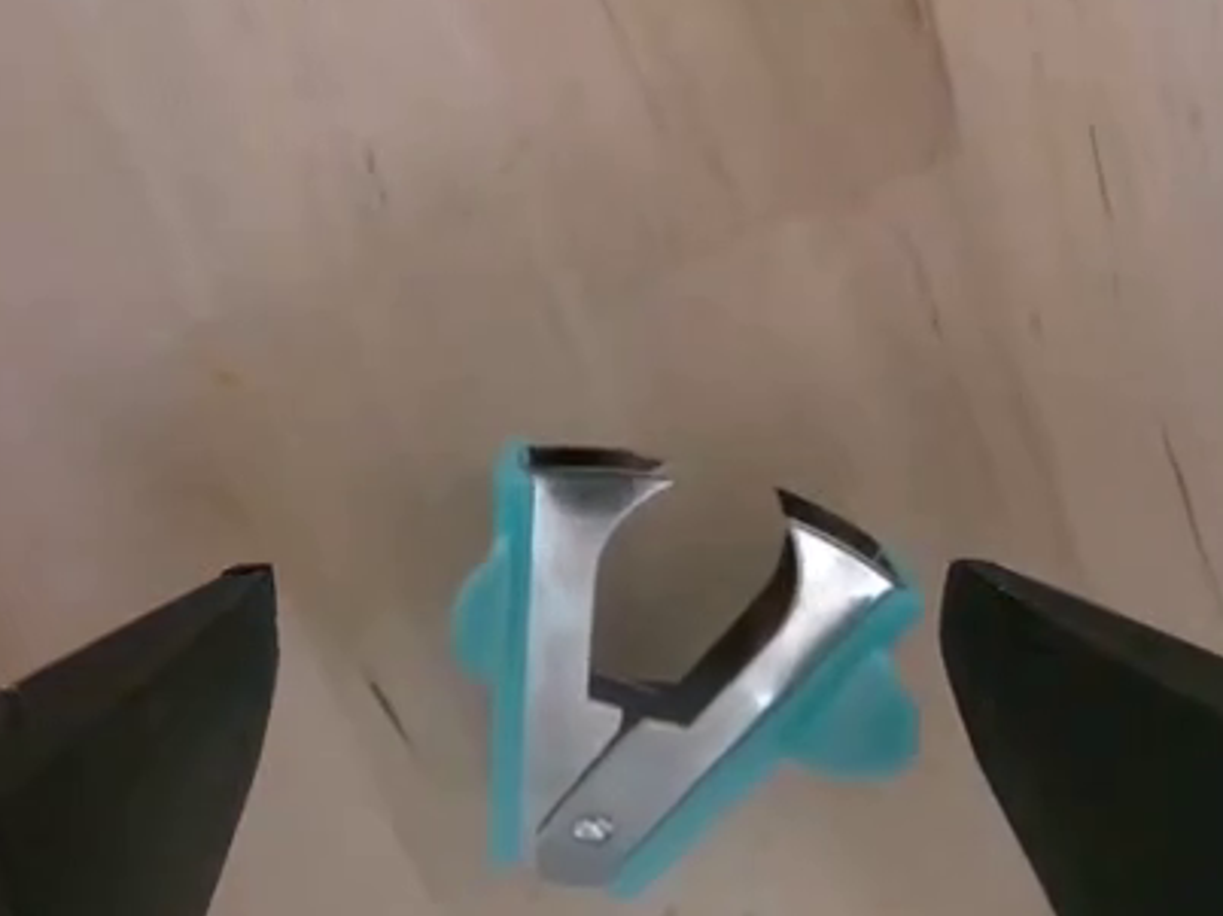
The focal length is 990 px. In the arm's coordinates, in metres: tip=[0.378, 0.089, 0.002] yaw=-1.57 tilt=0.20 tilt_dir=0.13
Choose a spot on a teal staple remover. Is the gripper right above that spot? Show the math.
Teal staple remover: pixel (628, 762)
Where the gripper would land: (616, 575)
Error right in the picture: about 0.001 m
Error up in the picture: about -0.017 m
Picture right, in the arm's axes = (cos(yaw), sin(yaw)) = (cos(-1.57), sin(-1.57)) = (0.001, -1.000)
Picture up, in the arm's axes = (-sin(yaw), cos(yaw)) = (1.000, 0.001)
Move = error right * picture right + error up * picture up = 0.001 * (0.001, -1.000) + (-0.017) * (1.000, 0.001) = (-0.017, -0.001) m
New position = tip + move = (0.378, 0.089) + (-0.017, -0.001) = (0.361, 0.088) m
Distance to move = sqrt((-0.017)^2 + (-0.001)^2) = 0.017 m
Lined up (within 0.02 m)? 0.017 < 0.02, so yes
